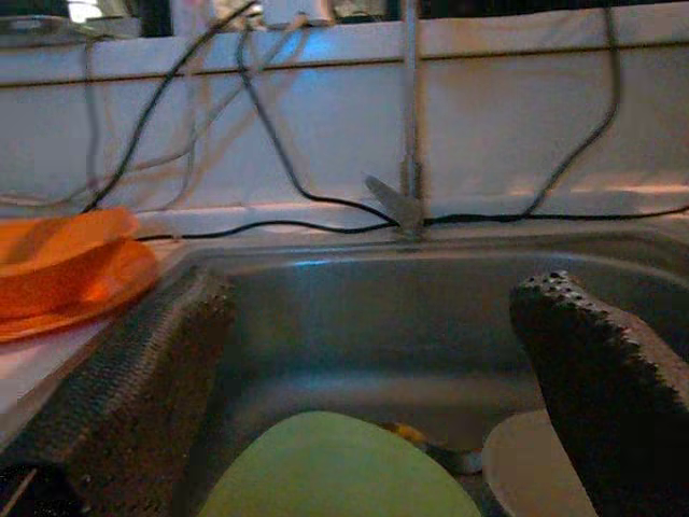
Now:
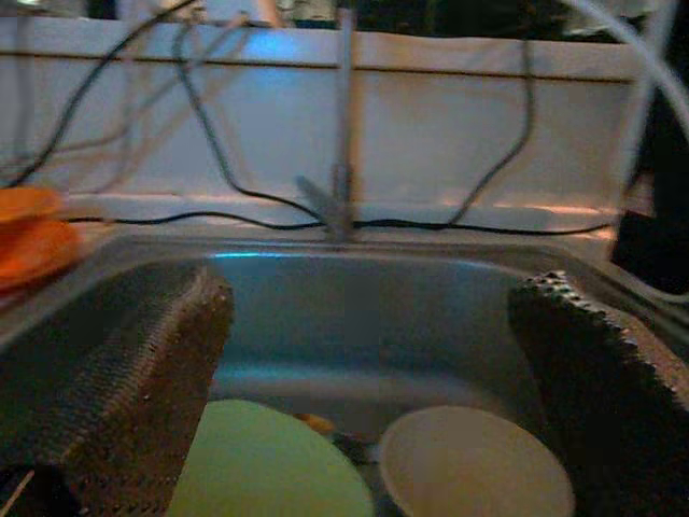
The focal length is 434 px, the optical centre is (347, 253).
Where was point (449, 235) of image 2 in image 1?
[526, 226]
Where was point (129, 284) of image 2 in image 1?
hidden
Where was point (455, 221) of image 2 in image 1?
[533, 211]
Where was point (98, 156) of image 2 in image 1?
[165, 174]
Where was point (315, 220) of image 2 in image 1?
[385, 220]
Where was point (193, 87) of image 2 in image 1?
[255, 95]
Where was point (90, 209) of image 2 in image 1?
[159, 226]
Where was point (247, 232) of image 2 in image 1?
[314, 238]
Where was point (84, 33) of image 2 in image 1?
[145, 53]
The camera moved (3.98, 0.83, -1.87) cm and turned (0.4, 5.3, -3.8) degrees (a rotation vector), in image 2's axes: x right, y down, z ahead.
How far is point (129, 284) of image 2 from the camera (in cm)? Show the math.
Match in image 1: hidden, so can't triangulate
Depth by eye ≈ 43.7 cm
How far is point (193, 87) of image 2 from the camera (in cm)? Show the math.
Match in image 1: (255, 95)
Lens distortion: small
Corrected for the turn = (255, 95) rotated by (-0.4, -5.3, 3.8) degrees = (223, 88)
Shift in x = 223 − 193 = 30 px
Pixels from centre = 223 − 347 = -124 px
Depth = (focal length × move right − pixels from centre × move ahead) / shift = (434 × 3.98 − (-124) × (-1.87)) / 30 = (1727.32 − 231.88) / 30 = 1495.44 / 30 = 49.8 cm
